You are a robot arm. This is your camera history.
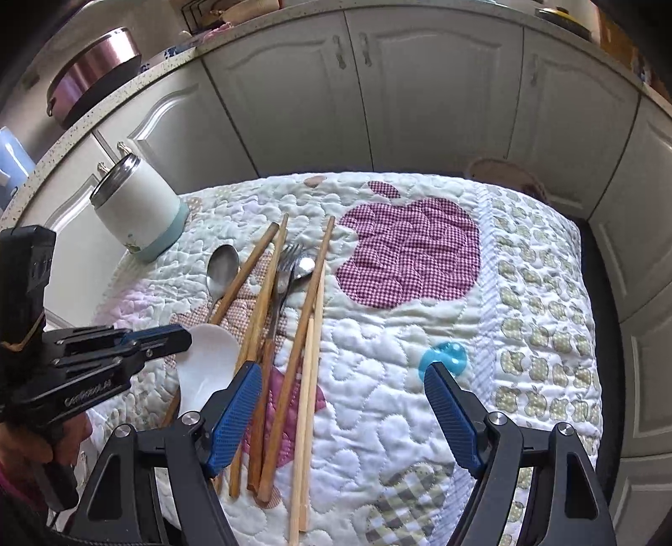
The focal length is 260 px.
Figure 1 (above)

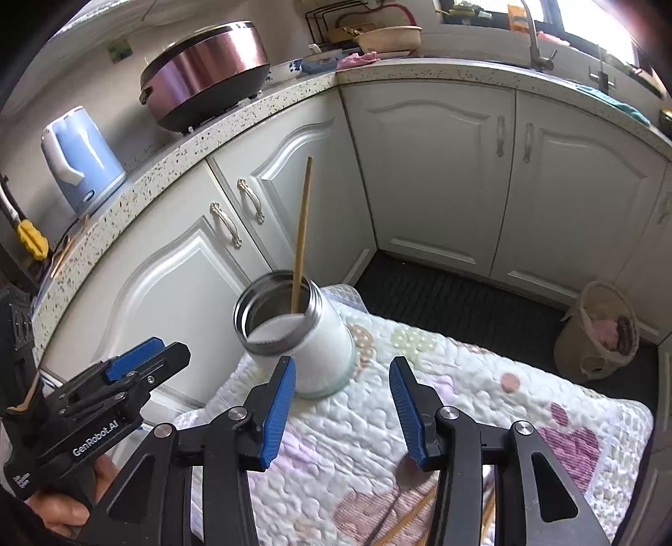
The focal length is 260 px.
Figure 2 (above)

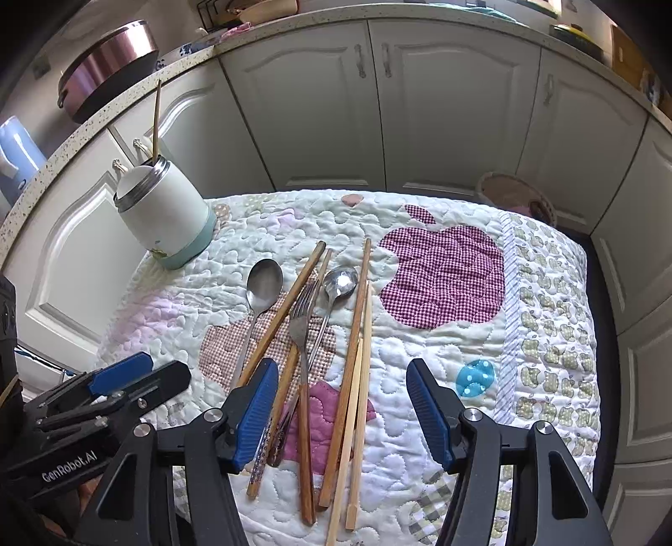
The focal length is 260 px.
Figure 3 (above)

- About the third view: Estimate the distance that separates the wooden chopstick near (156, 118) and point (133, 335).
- ~27.4 centimeters
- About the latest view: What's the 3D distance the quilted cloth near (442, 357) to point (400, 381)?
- ~3.8 centimeters
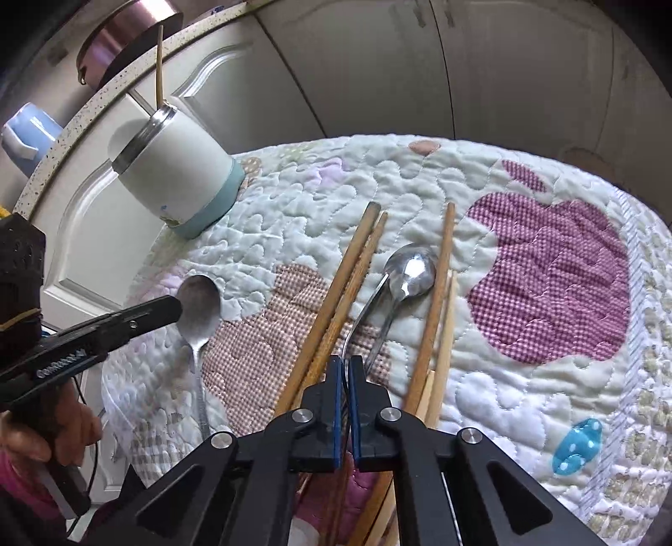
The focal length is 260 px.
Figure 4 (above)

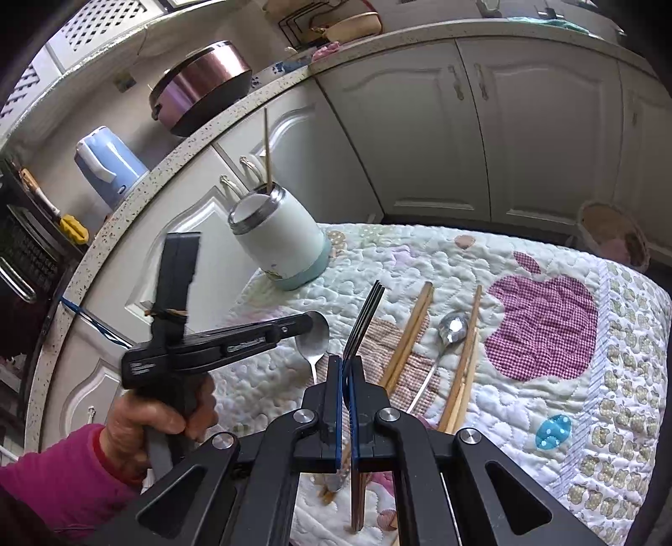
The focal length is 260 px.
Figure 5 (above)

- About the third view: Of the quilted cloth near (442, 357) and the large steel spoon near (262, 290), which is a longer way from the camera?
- the large steel spoon
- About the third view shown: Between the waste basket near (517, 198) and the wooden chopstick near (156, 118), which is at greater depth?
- the waste basket
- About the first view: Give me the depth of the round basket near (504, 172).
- ~62.0 centimeters
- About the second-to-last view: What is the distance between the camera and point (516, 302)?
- ~11.5 centimeters
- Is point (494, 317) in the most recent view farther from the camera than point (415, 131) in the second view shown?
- no
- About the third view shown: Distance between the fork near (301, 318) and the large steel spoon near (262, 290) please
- ~5.2 centimeters
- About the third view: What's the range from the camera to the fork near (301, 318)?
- ~22.7 centimeters
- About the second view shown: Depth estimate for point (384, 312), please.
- ~92.0 centimeters
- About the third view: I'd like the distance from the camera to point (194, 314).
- ~25.2 centimeters
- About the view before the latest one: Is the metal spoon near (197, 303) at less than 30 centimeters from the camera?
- yes
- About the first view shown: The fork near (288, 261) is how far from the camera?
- ~22.5 centimeters
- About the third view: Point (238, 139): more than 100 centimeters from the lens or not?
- no
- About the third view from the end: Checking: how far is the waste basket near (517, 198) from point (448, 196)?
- ~25.4 centimeters
